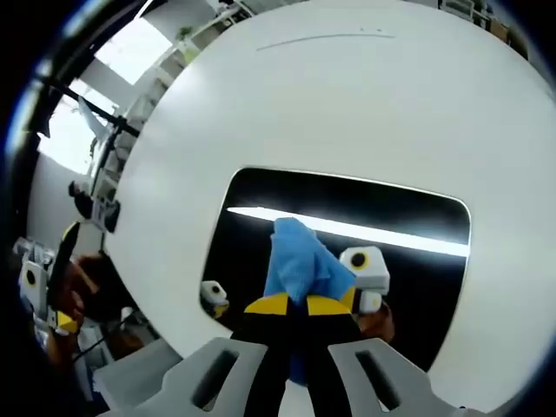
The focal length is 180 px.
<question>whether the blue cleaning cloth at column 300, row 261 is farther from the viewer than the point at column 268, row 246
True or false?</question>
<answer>false</answer>
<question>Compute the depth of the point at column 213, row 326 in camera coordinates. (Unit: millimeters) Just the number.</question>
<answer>156</answer>
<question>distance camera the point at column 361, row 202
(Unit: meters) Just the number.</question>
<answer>0.133</answer>
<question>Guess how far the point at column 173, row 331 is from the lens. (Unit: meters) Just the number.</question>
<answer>0.175</answer>
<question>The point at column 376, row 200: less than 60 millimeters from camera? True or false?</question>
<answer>false</answer>
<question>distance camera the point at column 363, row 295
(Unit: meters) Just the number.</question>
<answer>0.114</answer>
